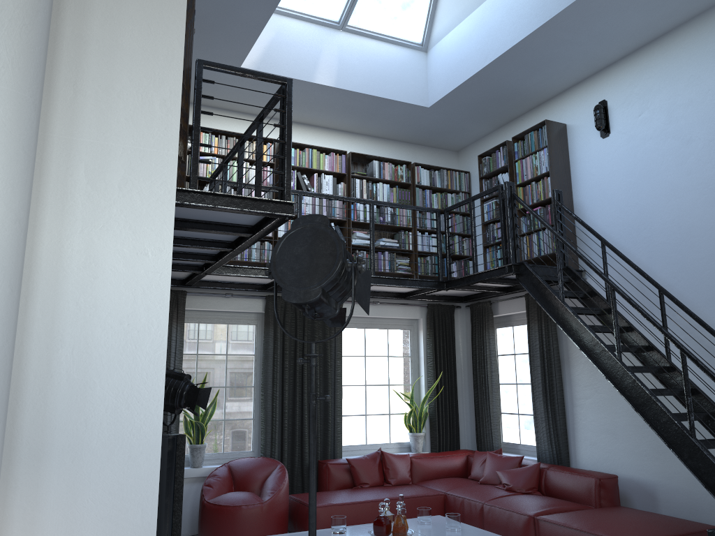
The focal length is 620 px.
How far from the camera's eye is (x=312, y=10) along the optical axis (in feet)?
21.7

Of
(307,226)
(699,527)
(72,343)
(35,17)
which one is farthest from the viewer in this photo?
(699,527)

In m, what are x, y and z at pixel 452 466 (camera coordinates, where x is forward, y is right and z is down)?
(7.02, 1.07, 2.54)

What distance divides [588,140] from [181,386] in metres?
4.69

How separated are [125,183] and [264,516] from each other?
4375 millimetres

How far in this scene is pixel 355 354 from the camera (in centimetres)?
742

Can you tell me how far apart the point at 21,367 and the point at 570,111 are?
243 inches

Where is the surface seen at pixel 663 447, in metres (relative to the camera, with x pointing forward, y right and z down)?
(5.32, 2.63, 1.76)

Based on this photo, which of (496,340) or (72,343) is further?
(496,340)

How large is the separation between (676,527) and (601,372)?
121cm

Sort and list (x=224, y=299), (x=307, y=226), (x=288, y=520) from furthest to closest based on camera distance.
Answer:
1. (x=224, y=299)
2. (x=288, y=520)
3. (x=307, y=226)

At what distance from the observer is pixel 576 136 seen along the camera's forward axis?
6.57 m

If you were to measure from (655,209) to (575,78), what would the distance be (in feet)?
5.69

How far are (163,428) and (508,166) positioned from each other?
15.2ft

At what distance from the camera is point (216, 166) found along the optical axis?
6707mm

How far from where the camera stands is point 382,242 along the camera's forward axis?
24.4ft

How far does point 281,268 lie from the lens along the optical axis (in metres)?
2.43

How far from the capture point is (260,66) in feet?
20.7

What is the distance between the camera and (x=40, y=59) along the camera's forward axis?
5.61 feet

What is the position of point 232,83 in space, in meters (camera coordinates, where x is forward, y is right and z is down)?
(6.54, -1.32, -1.69)

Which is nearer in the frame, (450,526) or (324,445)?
(450,526)

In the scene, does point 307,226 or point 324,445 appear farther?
point 324,445

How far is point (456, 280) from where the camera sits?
265 inches
